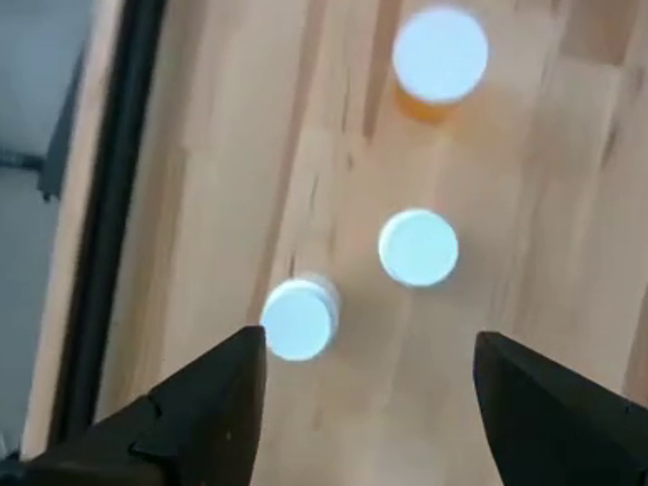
The span of the white cap at (x=443, y=42) from edge to edge is 46 mm.
The image puts the white cap at (x=443, y=42) at a depth of 255 mm.
